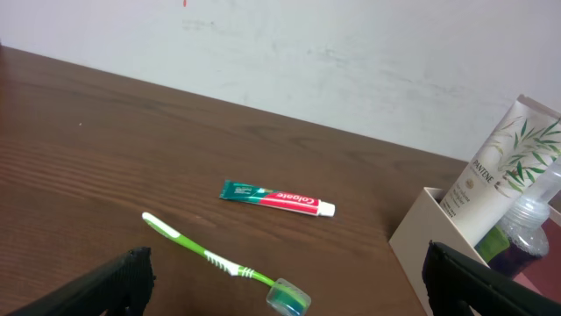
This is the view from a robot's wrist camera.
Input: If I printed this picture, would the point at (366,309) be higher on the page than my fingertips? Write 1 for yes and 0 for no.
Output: 0
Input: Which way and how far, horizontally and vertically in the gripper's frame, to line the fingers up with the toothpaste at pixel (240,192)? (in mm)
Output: 53 mm to the left, 125 mm down
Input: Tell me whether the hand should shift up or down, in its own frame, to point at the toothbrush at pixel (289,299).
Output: down
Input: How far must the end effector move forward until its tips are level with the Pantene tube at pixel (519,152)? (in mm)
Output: approx. 145 mm
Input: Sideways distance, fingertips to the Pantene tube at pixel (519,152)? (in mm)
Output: 200 mm to the right
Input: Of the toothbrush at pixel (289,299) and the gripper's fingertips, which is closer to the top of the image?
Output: the gripper's fingertips
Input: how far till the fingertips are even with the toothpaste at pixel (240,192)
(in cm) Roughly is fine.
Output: approx. 23 cm
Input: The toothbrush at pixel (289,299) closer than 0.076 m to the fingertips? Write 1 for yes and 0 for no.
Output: 0
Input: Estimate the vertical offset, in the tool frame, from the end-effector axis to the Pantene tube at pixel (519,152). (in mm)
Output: 27 mm down
